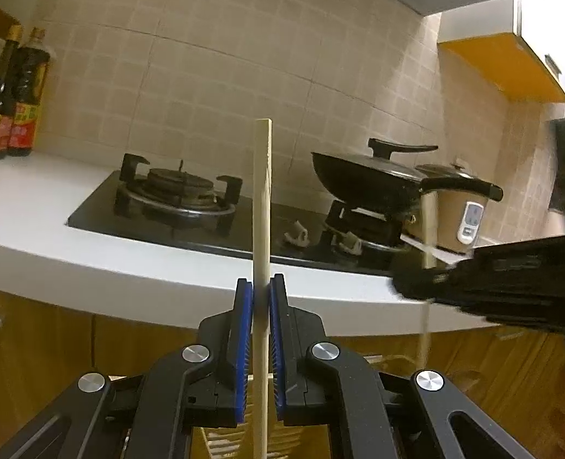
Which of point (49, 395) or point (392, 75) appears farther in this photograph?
point (392, 75)

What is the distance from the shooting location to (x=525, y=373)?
72.1 centimetres

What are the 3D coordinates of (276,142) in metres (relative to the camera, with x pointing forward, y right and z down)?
(0.911, -0.016, -0.241)

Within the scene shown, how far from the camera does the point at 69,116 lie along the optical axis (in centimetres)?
69.2

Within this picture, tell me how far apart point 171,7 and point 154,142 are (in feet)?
1.207

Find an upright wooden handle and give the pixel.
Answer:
(262, 193)

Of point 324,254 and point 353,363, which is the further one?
point 324,254

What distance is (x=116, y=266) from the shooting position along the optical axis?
0.939 feet

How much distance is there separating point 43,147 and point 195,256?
64.9cm

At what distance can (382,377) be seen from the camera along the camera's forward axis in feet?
0.254

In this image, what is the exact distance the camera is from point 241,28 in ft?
2.547

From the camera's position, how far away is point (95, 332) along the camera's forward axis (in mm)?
296

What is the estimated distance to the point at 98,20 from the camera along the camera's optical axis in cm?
63.7

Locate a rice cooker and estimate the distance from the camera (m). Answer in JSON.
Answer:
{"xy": [461, 209], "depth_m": 0.890}

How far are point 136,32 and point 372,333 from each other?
0.846 meters

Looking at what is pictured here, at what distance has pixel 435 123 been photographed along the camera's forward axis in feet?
3.569

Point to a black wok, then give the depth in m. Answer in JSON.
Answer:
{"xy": [371, 177], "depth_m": 0.637}

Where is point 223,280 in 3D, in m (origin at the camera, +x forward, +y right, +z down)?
(0.334, -0.059, 0.052)

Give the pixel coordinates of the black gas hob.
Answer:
[207,219]

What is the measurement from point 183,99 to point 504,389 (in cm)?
121.2

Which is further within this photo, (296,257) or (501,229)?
(501,229)
